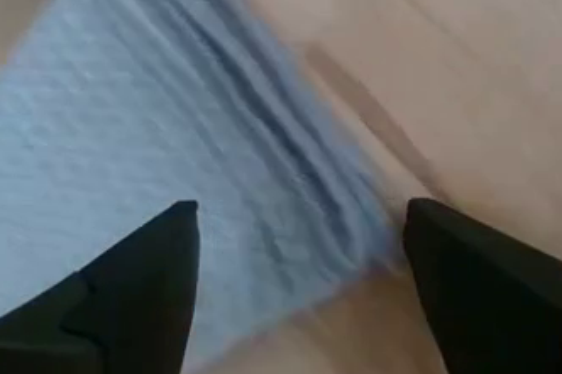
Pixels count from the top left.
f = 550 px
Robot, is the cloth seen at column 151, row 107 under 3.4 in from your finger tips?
Yes.
